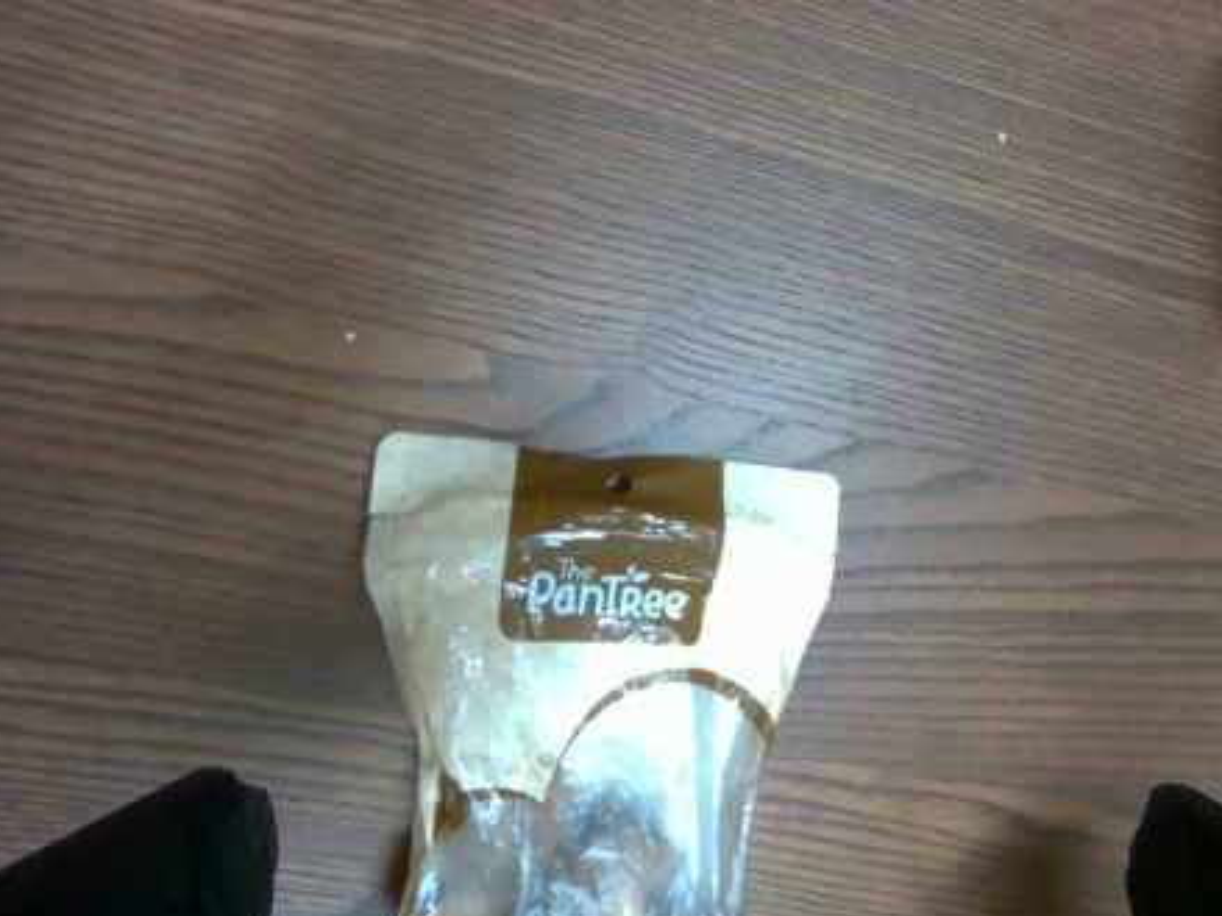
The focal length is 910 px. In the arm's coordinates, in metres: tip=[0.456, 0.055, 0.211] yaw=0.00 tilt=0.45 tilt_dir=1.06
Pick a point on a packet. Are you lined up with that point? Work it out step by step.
Packet: pixel (599, 586)
Where the gripper would land: (548, 571)
Error right in the picture ≈ 0.017 m
Error up in the picture ≈ -0.006 m
Picture right, in the arm's axes = (cos(yaw), sin(yaw)) = (cos(0.00), sin(0.00)) = (1.000, 0.000)
Picture up, in the arm's axes = (-sin(yaw), cos(yaw)) = (0.000, 1.000)
Move = error right × picture right + error up × picture up = 0.017 × (1.000, 0.000) + (-0.006) × (0.000, 1.000) = (0.017, -0.006) m
Target = tip + move = (0.456, 0.055) + (0.017, -0.006) = (0.473, 0.049) m
Length of the move = √(0.017² + (-0.006)²) = 0.018 m
Lined up (within 0.02 m)? 0.018 < 0.02, so yes
